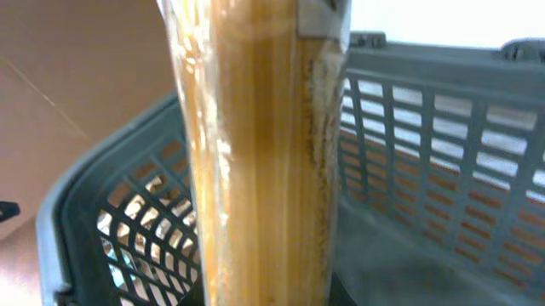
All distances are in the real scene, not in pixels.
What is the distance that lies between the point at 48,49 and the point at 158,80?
0.277 m

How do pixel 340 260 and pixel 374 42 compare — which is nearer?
pixel 374 42

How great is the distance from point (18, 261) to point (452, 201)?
0.908 metres

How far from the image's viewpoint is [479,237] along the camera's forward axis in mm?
273

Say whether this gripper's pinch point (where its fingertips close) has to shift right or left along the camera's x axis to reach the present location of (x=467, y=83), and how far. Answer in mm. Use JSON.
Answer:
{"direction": "right", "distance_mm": 144}

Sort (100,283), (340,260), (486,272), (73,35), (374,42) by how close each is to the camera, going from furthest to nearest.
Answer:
(73,35) → (340,260) → (486,272) → (374,42) → (100,283)

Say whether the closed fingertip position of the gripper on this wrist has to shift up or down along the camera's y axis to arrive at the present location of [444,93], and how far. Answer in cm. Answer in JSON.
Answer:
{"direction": "up", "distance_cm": 8.1}

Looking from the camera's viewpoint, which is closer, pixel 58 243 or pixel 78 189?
pixel 58 243

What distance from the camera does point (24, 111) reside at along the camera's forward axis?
0.690 meters

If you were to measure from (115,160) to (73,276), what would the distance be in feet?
0.401

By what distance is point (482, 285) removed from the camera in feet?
0.968

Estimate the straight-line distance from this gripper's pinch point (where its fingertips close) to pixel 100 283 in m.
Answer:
0.166

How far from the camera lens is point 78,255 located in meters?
0.201

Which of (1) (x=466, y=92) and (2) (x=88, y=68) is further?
(2) (x=88, y=68)

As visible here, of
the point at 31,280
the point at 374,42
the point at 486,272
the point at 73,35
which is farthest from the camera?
the point at 73,35

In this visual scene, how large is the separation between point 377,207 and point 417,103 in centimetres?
17.4

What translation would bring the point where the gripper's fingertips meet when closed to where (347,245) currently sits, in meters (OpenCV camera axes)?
(0.105, 0.090, 0.275)

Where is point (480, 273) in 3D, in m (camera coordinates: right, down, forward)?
(0.228, 0.131, 0.295)

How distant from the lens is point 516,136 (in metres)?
0.195

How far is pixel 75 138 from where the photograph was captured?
78.0 centimetres

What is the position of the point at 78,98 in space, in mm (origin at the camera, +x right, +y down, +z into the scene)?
(-525, -148, 751)

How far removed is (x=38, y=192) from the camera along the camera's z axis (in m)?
0.770

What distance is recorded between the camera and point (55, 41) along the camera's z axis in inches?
26.83

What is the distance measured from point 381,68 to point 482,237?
7.66 inches

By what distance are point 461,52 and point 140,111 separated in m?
0.862

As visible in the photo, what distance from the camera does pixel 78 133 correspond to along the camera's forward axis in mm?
781

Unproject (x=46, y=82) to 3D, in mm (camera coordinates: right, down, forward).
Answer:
(-571, -177, 698)
